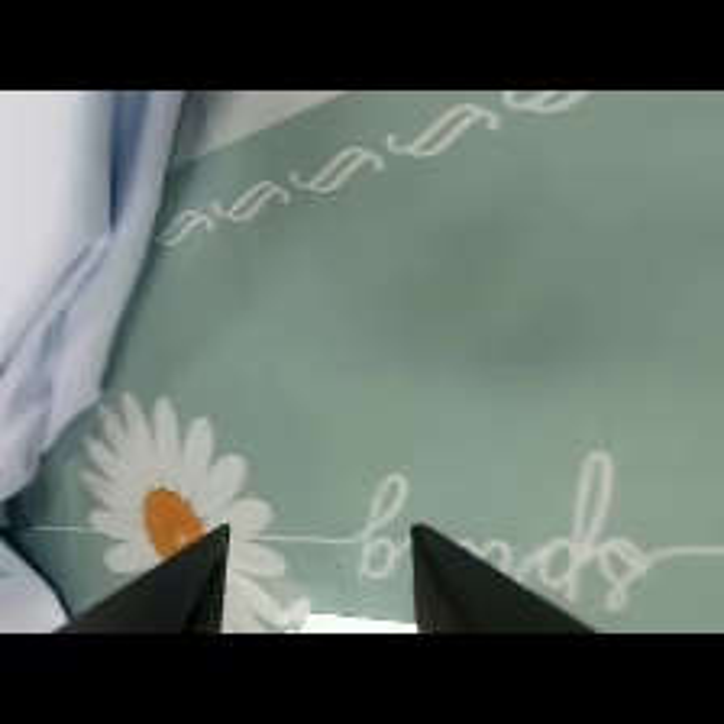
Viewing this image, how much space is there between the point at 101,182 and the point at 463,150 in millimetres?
137

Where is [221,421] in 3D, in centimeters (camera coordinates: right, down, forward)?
(-3.5, 0.7, 28.3)

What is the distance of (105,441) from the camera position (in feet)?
1.09

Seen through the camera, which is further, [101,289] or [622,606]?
[101,289]

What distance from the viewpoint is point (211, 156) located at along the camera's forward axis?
9.70 inches

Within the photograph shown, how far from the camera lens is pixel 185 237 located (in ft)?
0.87

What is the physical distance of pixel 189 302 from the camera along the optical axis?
274 millimetres

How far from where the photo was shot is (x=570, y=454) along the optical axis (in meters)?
0.20

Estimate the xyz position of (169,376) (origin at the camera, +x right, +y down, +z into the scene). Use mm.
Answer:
(-57, -10, 293)

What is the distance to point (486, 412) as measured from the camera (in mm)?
214

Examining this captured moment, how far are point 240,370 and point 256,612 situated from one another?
0.340ft

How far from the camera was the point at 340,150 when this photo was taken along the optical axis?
216mm

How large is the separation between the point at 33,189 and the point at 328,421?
141 millimetres

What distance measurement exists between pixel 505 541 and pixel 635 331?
0.07 metres

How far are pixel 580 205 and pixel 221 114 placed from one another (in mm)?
119

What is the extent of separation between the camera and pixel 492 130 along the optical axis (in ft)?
0.62

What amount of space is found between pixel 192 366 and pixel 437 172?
0.12 metres

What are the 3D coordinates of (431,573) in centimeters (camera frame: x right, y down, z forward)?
(2.7, 4.0, 17.3)

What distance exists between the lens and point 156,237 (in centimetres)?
27.4
